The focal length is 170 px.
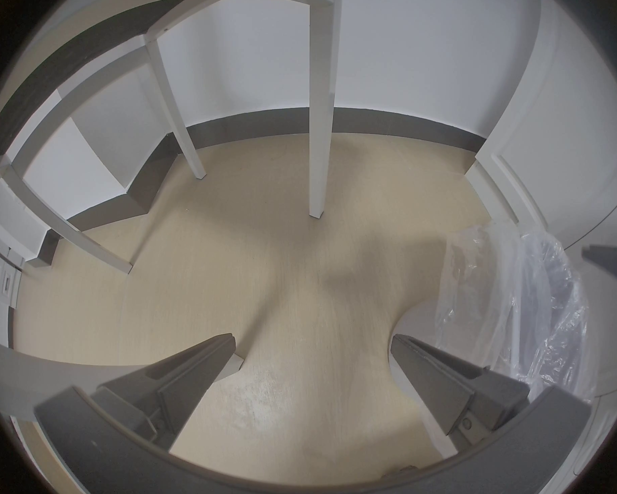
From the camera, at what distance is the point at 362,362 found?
0.25 metres

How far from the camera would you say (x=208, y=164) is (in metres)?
0.48

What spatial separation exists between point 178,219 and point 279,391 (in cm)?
45.3

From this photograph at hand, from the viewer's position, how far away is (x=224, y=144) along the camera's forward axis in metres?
0.53

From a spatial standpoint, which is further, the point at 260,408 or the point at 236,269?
the point at 236,269

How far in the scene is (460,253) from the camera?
34.5 cm

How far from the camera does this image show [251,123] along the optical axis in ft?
1.61

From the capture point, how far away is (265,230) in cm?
36.8

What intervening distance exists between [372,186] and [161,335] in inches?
23.64

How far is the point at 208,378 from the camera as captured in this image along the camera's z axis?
2.48 inches

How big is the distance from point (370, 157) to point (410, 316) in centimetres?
46.0

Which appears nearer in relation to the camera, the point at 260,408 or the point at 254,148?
the point at 260,408

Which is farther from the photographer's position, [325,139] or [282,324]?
[282,324]

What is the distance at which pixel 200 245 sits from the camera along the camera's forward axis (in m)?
0.35

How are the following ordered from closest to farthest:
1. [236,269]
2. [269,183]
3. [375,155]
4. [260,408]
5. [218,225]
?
[260,408], [236,269], [218,225], [269,183], [375,155]

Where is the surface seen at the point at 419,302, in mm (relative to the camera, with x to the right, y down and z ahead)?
(219, 110, 296)

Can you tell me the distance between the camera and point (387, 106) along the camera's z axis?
46.6 cm

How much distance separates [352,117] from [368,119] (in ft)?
0.20

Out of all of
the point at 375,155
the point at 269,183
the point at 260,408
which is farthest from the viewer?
the point at 375,155

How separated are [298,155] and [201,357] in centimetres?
53.8

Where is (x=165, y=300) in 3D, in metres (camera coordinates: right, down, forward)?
(-0.301, 0.112, 0.293)

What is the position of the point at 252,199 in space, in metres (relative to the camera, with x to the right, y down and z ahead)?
(-0.137, -0.117, 0.409)

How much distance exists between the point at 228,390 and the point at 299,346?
150mm
